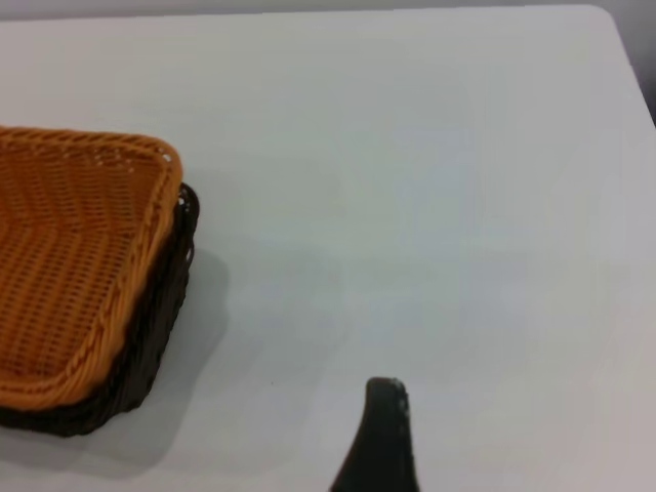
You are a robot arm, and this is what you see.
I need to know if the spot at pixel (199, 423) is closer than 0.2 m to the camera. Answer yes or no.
no
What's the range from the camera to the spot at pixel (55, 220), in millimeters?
512 mm
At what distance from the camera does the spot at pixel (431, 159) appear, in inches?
23.5 in
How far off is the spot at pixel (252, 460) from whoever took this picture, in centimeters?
45.2 cm
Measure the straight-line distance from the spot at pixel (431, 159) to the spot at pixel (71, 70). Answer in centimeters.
40.2 cm
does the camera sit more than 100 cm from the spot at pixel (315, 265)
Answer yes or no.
no
